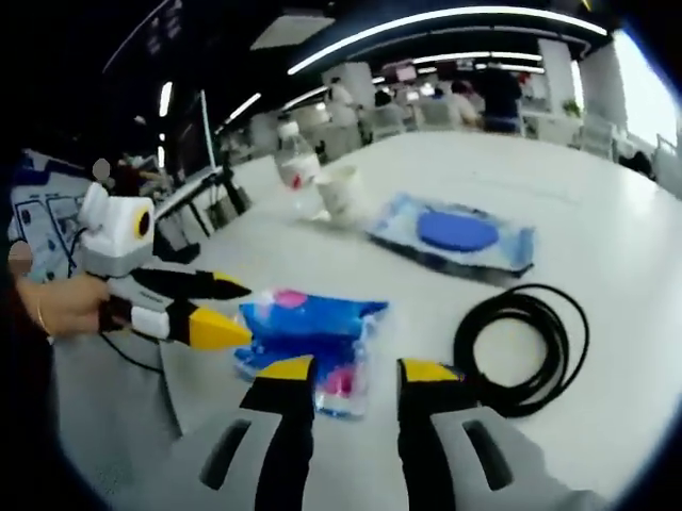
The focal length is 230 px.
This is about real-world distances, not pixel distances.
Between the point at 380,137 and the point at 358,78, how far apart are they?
10.223 feet

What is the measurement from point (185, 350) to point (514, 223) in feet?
1.519

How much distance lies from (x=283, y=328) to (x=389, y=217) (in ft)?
0.667

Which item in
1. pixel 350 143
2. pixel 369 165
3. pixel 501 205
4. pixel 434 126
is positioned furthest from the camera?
pixel 350 143

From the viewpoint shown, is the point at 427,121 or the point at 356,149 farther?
the point at 356,149

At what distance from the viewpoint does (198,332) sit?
12.5 centimetres

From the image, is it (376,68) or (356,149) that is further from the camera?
(376,68)

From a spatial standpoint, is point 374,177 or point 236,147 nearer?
point 374,177

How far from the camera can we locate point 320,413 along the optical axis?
13.9cm

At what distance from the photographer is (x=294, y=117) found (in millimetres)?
4584

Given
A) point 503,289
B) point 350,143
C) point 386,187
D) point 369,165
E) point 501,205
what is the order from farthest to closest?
point 350,143
point 369,165
point 386,187
point 501,205
point 503,289

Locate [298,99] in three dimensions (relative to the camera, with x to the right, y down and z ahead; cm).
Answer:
(-129.1, -386.8, 433.7)

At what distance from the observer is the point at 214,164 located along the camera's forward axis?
1.583 feet

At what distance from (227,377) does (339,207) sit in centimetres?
25.6

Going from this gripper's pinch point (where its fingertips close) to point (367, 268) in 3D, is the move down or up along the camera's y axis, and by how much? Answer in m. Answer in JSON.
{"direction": "up", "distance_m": 0.045}

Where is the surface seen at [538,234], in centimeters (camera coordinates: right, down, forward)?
(24.2, -3.3, 22.0)

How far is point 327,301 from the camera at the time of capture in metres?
0.221

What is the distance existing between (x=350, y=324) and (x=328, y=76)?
5.904 metres

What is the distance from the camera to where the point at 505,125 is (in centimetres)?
164.1

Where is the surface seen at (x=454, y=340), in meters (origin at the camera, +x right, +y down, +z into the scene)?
(0.080, 0.063, 0.157)

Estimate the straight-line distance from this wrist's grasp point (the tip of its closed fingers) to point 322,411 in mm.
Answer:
66

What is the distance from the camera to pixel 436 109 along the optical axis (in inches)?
76.95

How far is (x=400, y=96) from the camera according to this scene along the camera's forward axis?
8.992 feet

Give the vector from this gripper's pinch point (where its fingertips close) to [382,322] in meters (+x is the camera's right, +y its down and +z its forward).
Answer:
(0.015, 0.000, 0.068)

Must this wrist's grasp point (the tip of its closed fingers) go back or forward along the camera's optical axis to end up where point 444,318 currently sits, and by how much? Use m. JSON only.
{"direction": "forward", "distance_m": 0.051}

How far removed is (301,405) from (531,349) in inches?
6.76

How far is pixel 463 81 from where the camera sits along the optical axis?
174.1cm
